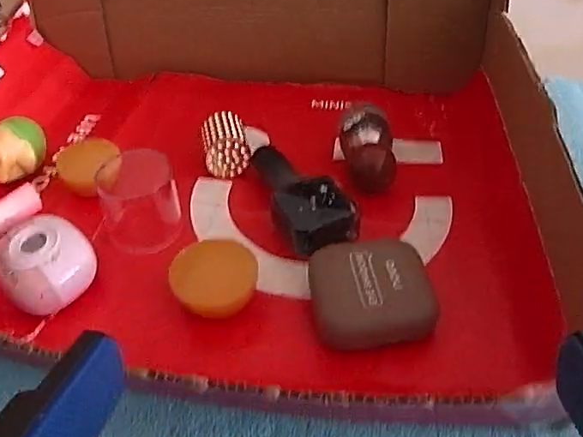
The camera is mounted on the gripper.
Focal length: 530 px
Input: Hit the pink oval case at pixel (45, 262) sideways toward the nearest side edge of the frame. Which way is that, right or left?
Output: Left.
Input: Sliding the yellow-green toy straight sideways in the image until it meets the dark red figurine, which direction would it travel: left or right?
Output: Right.
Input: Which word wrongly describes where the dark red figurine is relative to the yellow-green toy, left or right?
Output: Left.
